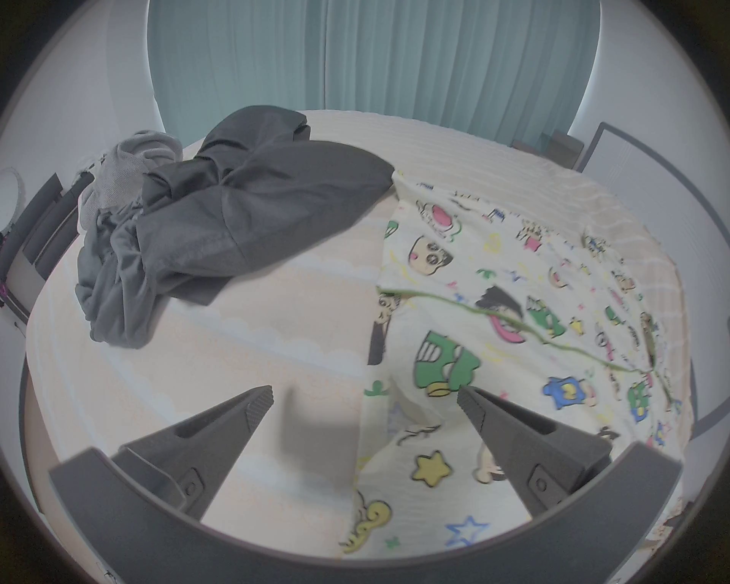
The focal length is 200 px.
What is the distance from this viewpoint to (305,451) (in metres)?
0.09

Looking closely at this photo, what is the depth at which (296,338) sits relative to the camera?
0.13 m

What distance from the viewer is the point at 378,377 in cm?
11.2

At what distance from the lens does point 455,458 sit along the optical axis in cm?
8.4

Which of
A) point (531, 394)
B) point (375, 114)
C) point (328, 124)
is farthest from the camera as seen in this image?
point (375, 114)

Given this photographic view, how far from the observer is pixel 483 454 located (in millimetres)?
84

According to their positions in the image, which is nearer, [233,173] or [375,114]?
[233,173]

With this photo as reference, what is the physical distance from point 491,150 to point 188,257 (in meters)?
0.94

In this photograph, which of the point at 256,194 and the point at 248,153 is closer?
the point at 256,194

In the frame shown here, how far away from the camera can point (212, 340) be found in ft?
0.40

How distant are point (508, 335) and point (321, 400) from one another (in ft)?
0.48

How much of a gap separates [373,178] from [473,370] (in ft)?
0.75

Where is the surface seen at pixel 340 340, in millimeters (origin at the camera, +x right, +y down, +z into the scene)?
(-16, 32, 131)

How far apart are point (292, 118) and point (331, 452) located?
1.309 feet

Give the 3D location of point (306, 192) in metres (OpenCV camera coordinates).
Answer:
(-0.058, -0.100, 0.180)

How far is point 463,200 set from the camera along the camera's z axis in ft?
0.84

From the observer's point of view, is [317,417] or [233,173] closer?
[317,417]

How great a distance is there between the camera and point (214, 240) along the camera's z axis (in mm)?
118

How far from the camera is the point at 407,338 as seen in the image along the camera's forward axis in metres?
0.13

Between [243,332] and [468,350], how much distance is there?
162 mm

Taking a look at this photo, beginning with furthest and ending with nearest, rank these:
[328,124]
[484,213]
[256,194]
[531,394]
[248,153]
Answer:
[328,124] > [484,213] > [248,153] > [256,194] > [531,394]

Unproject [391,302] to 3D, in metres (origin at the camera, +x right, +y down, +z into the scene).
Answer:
(0.020, 0.007, 0.145)

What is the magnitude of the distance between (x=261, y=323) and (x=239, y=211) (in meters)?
0.09
